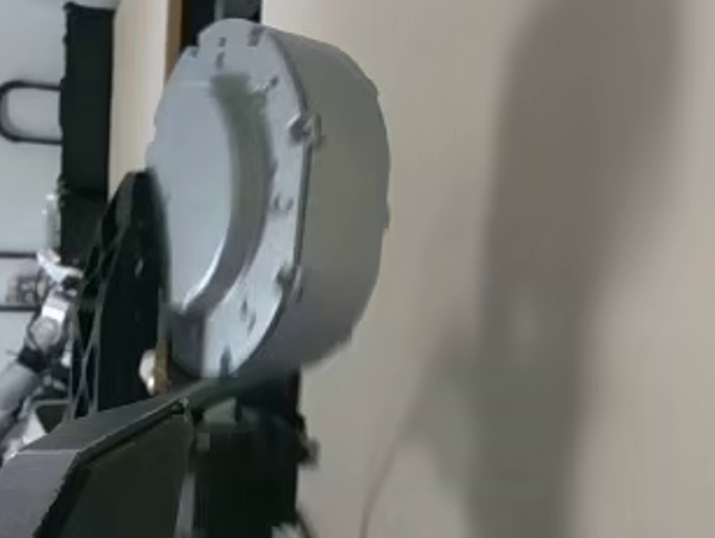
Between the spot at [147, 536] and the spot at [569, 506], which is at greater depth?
the spot at [569, 506]

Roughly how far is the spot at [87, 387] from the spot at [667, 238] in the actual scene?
approx. 6.0in

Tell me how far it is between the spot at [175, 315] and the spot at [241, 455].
approx. 1.7in

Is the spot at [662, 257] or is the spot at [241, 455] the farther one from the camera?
the spot at [241, 455]

